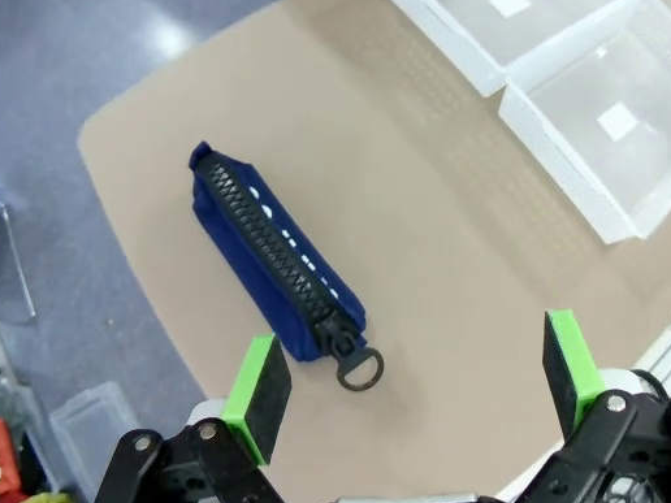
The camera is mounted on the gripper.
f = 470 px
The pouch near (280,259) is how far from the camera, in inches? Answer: About 14.2 inches.
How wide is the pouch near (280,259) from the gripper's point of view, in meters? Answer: About 0.078 meters.
